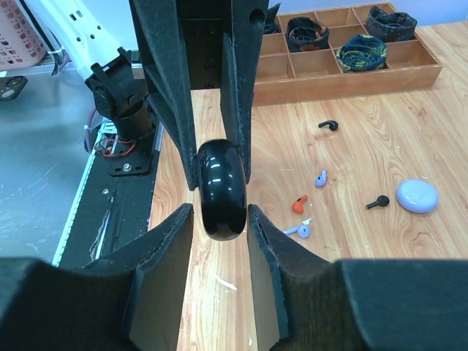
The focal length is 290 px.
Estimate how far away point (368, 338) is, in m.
0.03
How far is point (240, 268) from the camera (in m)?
0.36
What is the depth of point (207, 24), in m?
0.15
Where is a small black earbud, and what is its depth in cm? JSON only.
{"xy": [333, 124], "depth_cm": 48.7}
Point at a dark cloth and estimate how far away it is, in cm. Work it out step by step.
Location: (397, 25)
Edges: (366, 20), (414, 31)
Span in pixels = √((414 − 366)² + (31 − 20)²) = 49 px
Real span ≈ 9.2 cm
Distance = focal length × real span / span in pixels = 290 × 9.2 / 49 = 54.4 cm
